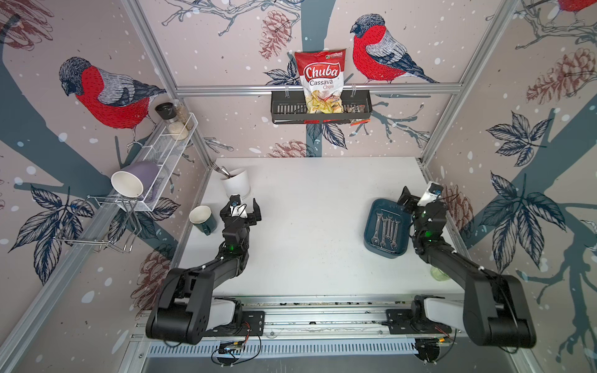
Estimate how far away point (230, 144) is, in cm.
120.9
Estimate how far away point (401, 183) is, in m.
1.141
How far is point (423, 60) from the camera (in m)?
0.895
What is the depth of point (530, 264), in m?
0.697
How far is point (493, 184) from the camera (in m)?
0.818
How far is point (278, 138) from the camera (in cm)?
118.7
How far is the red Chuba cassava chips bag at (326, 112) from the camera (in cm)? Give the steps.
Edges: (308, 112), (344, 112)
Physical size ≈ 14.1 cm
Size in pixels = 344 - 308 = 36 px
Focal length ≈ 230 px
Depth = focal length * physical size / size in pixels = 230 * 14.1 / 36 = 90.1 cm
